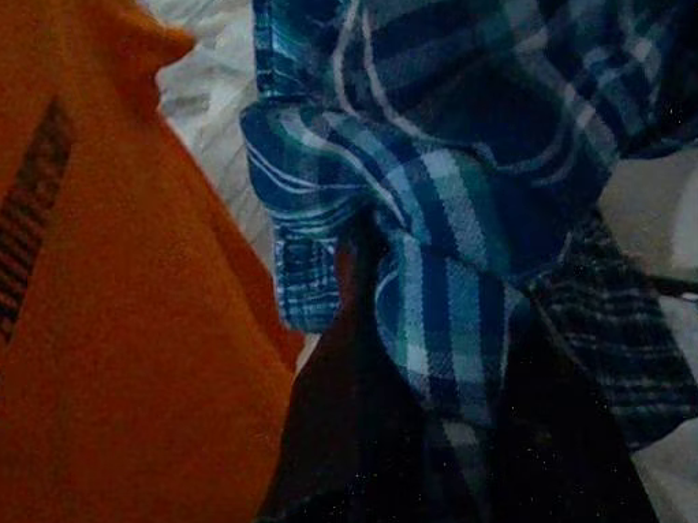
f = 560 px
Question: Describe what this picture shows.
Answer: A dim view of a bunched blue plaid cloth beside an orange cloth with dark markings, both lying on a pale, wrinkled surface.

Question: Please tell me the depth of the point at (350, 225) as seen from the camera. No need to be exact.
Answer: 85 mm

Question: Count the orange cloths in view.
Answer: One orange cloth.

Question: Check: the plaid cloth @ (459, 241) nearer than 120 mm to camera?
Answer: Yes

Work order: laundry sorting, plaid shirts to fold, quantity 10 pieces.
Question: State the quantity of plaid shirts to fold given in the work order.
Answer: The work order lists 10 pieces.

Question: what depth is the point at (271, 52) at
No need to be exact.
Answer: 115 mm

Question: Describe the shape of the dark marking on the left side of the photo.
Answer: It is a long, narrow, slanted strip.

